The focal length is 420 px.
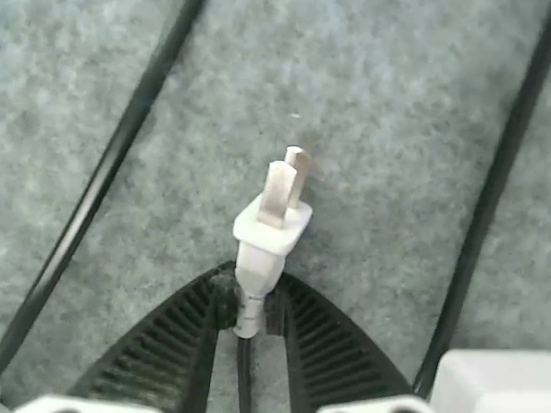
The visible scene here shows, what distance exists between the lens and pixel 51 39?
112 mm

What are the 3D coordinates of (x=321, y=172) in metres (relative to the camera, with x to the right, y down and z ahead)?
(0.013, -0.010, 0.117)

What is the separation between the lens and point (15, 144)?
118mm

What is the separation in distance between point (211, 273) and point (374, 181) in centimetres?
5.4

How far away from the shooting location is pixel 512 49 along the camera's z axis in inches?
4.22

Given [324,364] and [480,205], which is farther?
[480,205]

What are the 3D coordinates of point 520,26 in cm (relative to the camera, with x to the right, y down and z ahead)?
(6.2, -4.6, 10.6)

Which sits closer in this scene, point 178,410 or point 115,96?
point 178,410

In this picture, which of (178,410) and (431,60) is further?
(431,60)

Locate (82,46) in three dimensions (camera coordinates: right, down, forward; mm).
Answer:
(-51, -42, 112)

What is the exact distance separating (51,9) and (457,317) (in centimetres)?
14.0

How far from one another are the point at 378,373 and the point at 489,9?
0.304ft

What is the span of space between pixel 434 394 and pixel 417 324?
0.078ft

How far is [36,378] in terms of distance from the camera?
0.13 metres

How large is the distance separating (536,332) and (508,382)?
22mm

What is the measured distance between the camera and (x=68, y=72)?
0.371 ft

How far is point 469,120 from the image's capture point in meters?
0.11

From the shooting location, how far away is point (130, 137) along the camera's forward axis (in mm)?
114

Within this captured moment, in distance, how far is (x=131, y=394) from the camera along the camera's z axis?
3.20 inches

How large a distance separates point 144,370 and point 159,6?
0.09m

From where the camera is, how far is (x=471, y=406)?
0.11m
